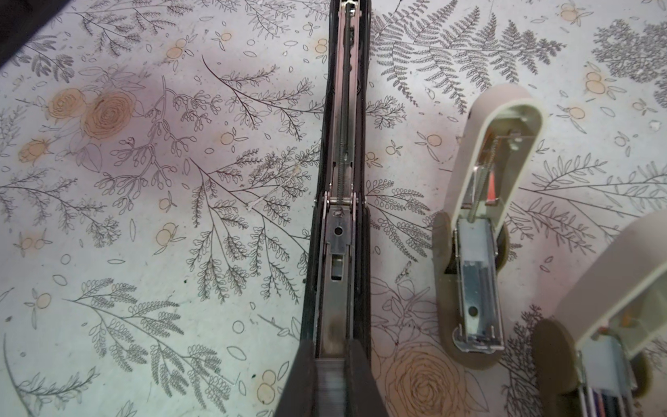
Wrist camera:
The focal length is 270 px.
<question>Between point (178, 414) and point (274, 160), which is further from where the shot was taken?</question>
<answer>Checking point (274, 160) against point (178, 414), the farther from the camera turns out to be point (274, 160).</answer>
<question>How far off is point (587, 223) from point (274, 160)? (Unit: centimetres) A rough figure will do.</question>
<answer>Between point (274, 160) and point (587, 223), the distance is 18 cm.</answer>
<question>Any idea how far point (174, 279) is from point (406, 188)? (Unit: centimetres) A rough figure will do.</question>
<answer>The vector from point (174, 279) to point (406, 188) has a length of 14 cm.</answer>
